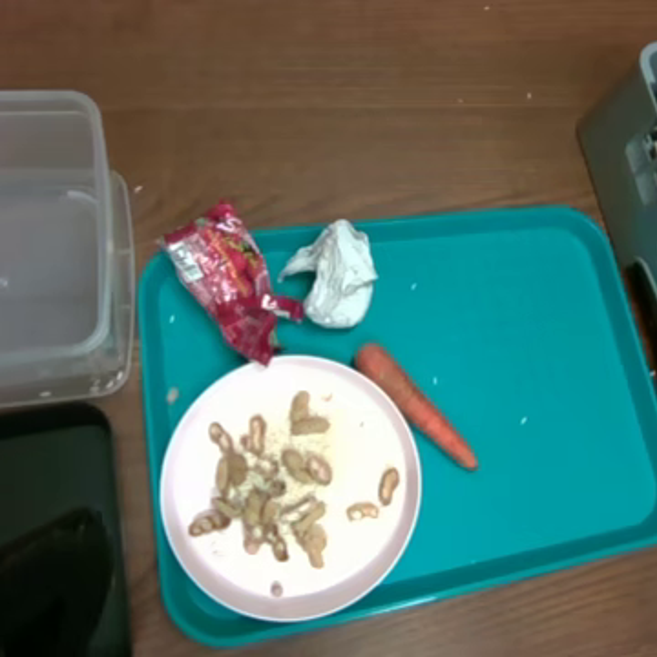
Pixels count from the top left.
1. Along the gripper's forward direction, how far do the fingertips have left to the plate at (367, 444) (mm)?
301
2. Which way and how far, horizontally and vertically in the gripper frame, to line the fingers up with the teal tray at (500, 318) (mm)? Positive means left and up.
-90, -147
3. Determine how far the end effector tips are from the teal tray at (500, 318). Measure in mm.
436
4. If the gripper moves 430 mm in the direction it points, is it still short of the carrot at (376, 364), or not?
No.
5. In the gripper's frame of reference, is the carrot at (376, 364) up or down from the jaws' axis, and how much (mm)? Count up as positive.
-153
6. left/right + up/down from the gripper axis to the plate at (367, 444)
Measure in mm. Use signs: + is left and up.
+23, -208
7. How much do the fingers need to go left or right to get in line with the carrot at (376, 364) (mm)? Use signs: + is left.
+16
